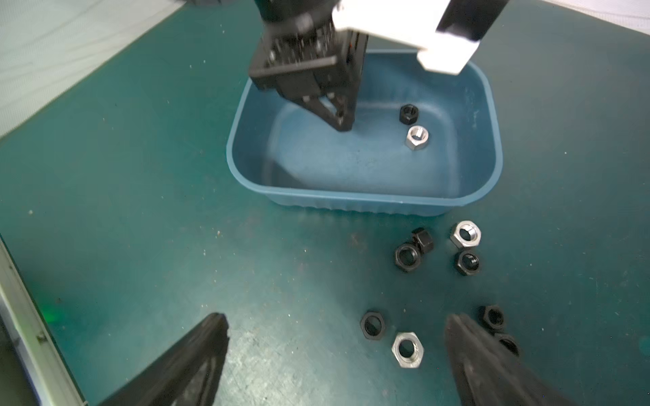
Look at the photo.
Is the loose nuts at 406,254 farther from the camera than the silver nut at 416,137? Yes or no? No.
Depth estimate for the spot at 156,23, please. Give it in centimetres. Around 42.9 centimetres.
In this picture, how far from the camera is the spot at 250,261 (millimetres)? Around 242 millimetres.
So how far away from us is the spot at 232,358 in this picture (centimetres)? Around 20.9 centimetres.
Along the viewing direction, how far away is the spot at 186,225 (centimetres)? Around 26.4 centimetres.
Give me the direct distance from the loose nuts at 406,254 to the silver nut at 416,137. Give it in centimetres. Around 13.7 centimetres.
